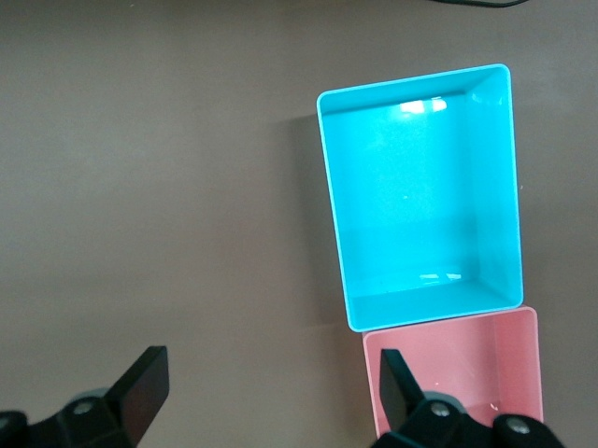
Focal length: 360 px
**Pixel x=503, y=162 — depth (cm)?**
47.8 cm

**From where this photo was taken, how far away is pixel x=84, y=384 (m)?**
0.614 m

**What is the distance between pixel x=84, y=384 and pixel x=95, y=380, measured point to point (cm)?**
2.1 cm

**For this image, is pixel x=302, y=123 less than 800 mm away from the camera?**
yes

